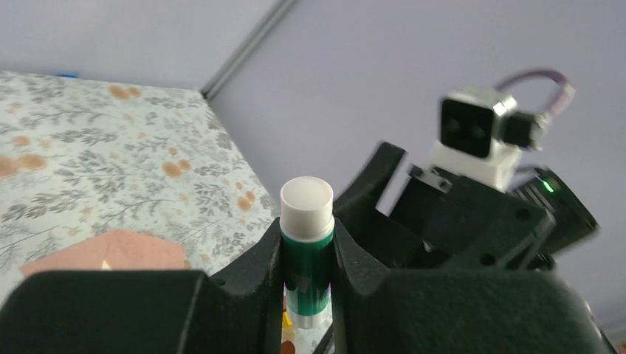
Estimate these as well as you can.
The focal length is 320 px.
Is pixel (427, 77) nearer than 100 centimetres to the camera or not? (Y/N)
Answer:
Y
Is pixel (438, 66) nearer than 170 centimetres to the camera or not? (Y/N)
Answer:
Y
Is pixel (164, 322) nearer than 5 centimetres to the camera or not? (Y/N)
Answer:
Y
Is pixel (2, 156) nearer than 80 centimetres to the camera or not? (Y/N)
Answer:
Y
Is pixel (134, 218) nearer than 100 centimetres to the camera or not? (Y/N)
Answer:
Y
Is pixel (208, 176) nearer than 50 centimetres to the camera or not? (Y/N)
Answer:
N
